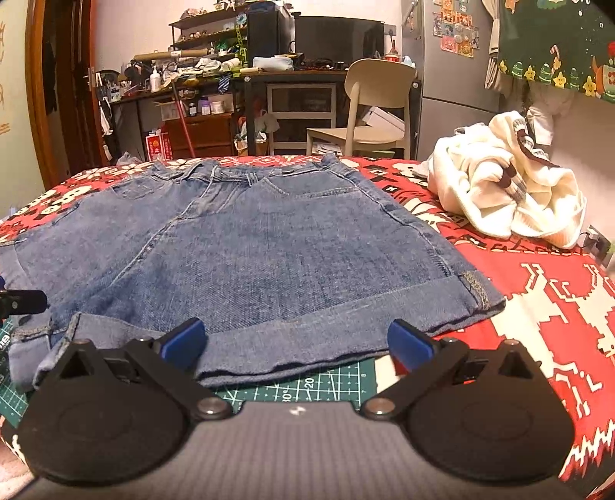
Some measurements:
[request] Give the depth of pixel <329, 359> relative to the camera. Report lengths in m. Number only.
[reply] 0.14
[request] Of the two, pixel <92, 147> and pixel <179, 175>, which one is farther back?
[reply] pixel <92, 147>
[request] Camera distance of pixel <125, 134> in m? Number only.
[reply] 2.08
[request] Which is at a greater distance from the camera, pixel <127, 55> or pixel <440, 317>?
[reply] pixel <127, 55>
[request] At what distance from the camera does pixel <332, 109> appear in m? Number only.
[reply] 1.72
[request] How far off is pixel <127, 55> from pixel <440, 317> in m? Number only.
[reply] 2.69
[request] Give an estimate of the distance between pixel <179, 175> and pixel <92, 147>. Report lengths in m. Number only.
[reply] 2.13
